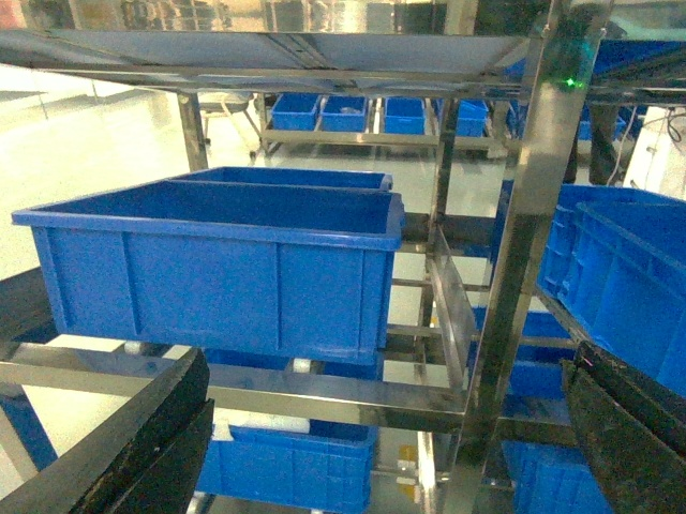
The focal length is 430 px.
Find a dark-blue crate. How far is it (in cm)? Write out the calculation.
Location: (214, 268)
Edge pixels: (35, 239), (391, 272)
Span in the image = √((391 - 35)² + (272 - 239)²) = 358 px
True span ≈ 43.7 cm
Depth = focal length × true span / span in the image = 430 × 43.7 / 358 = 52.5 cm
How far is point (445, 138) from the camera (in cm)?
101.9
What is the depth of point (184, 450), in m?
0.08
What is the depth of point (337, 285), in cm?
49.7
